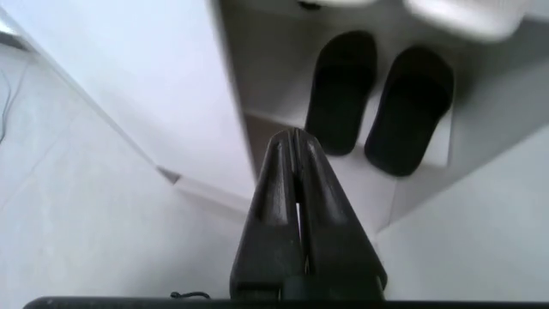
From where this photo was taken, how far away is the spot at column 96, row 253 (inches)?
30.9in
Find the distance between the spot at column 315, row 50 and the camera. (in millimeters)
482mm
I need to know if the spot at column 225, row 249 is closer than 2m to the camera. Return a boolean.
true
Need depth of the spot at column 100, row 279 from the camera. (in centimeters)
75.9cm
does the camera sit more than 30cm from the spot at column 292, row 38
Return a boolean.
true
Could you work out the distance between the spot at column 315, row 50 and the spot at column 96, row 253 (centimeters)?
79.5cm
